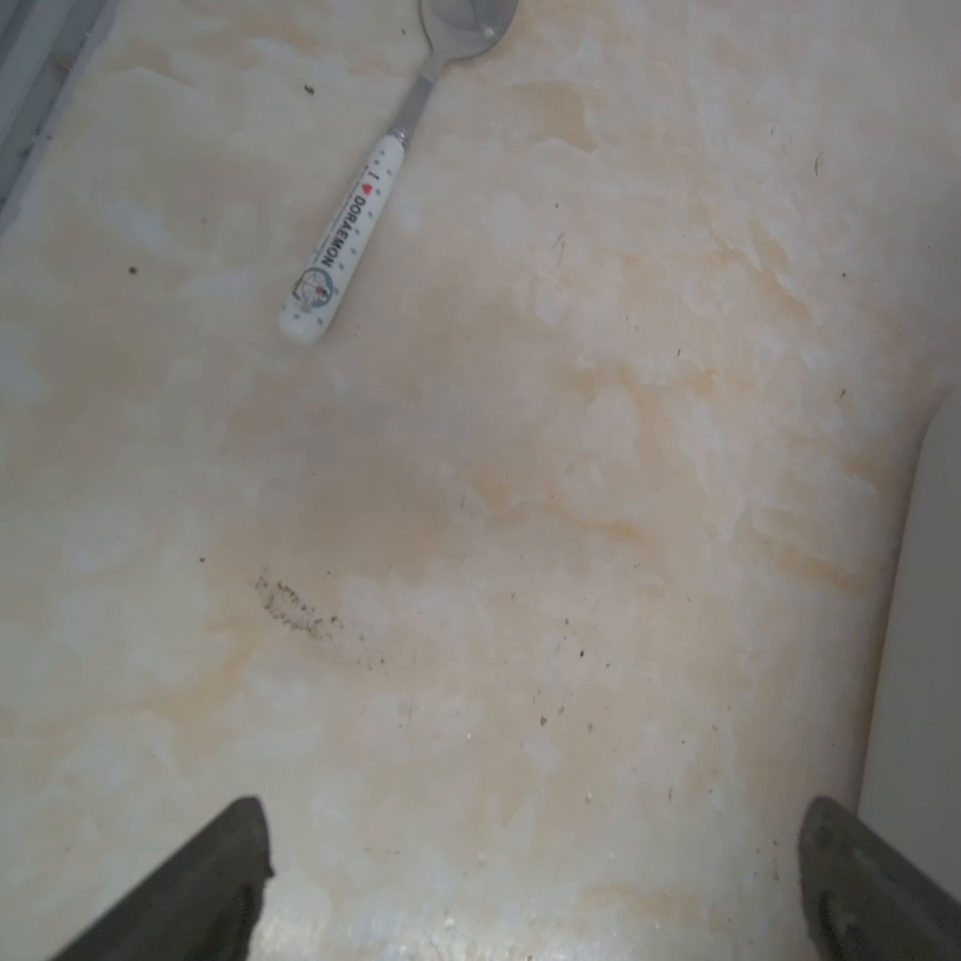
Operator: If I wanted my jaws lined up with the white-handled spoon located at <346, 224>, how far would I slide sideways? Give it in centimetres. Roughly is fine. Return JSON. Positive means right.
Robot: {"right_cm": -6}
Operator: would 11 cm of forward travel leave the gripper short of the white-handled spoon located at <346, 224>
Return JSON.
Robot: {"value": true}
